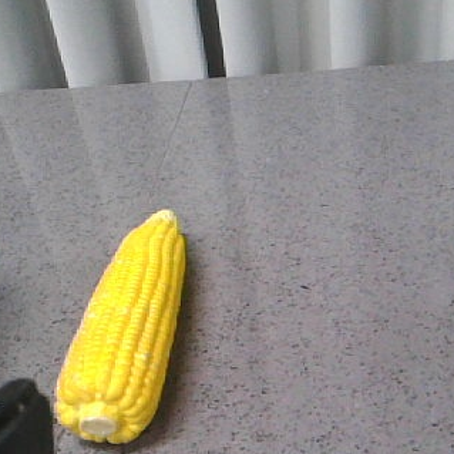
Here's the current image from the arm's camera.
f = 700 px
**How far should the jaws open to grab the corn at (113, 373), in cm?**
My estimate is 4.8 cm.

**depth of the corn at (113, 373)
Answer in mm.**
Somewhere near 329 mm.

